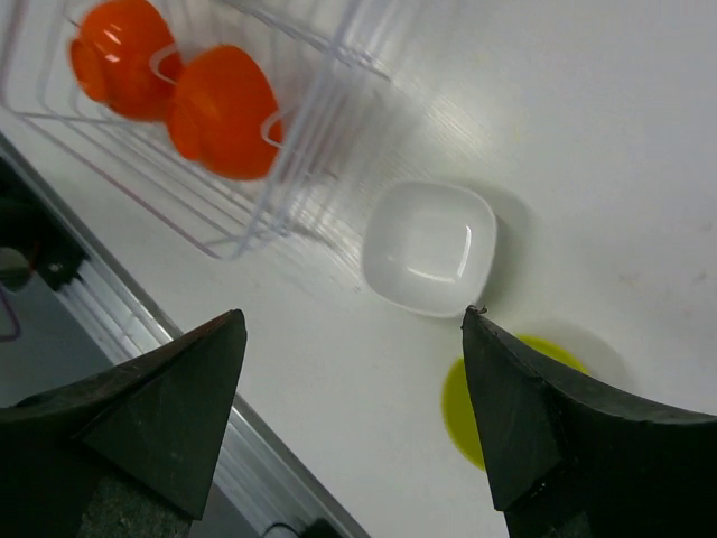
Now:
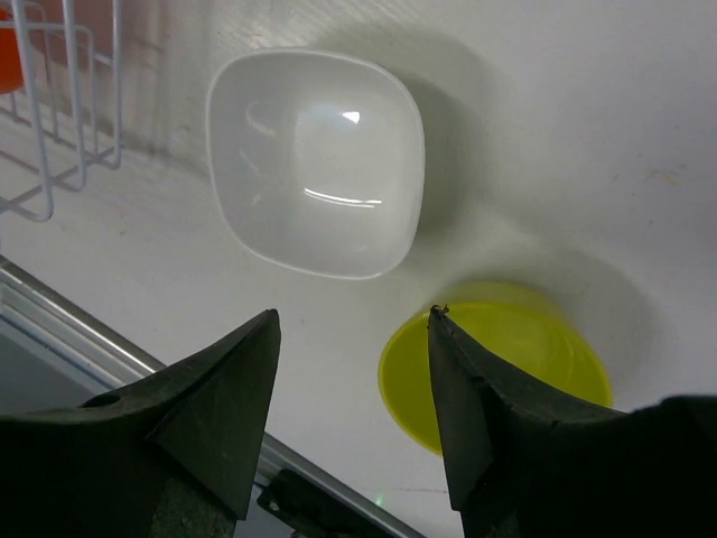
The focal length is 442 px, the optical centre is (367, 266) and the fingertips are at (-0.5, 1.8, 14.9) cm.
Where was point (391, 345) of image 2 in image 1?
[449, 377]
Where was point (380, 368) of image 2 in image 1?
[442, 397]
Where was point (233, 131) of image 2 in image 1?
[385, 217]
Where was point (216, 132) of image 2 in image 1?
[375, 216]
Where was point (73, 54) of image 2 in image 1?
[296, 169]
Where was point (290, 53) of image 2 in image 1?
[430, 183]
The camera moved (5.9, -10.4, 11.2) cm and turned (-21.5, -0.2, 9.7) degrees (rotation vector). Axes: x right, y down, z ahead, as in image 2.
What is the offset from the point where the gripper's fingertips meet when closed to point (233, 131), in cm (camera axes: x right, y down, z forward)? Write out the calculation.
Match in image 1: (385, 217)
Lens distortion: small
Without the rotation = (385, 217) rotated by (21.5, 0.2, -9.7) degrees = (364, 31)
Parallax in x = 364 − 233 = 131 px
Pixels from centre = 364 − 367 = -3 px
Depth = (focal length × move right − pixels from centre × move ahead) ÷ parallax = (442 × 5.9 − (-3) × 11.2) ÷ 131 = (2607.8 − (-33.6)) ÷ 131 = 2641.4 ÷ 131 = 20.2 cm
Right of the camera = (x − centre x) × depth ÷ focal length = (233 − 367) × 20.2 ÷ 442 = -6.1 cm
Down from the camera = (y − centre y) × depth ÷ focal length = (131 − 266) × 20.2 ÷ 442 = -6.2 cm
From the fingertips = (right, down, depth) − fingertips = (-6.1, -6.2, 20.2) − (-0.5, 1.8, 14.9) = (-5.6, -8.0, 5.3) cm
Between the fingers? no
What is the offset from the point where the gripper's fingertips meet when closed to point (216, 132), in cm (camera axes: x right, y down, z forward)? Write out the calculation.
Match in image 1: (375, 216)
Lens distortion: small
Without the rotation = (375, 216) rotated by (21.5, 0.2, -9.7) degrees = (353, 31)
Parallax in x = 353 − 216 = 137 px
Pixels from centre = 353 − 367 = -14 px
Depth = (focal length × move right − pixels from centre × move ahead) ÷ parallax = (442 × 5.9 − (-14) × 11.2) ÷ 137 = (2607.8 − (-156.8)) ÷ 137 = 2764.6 ÷ 137 = 20.2 cm
Right of the camera = (x − centre x) × depth ÷ focal length = (216 − 367) × 20.2 ÷ 442 = -6.9 cm
Down from the camera = (y − centre y) × depth ÷ focal length = (132 − 266) × 20.2 ÷ 442 = -6.1 cm
From the fingertips = (right, down, depth) − fingertips = (-6.9, -6.1, 20.2) − (-0.5, 1.8, 14.9) = (-6.4, -7.9, 5.3) cm
Between the fingers? no
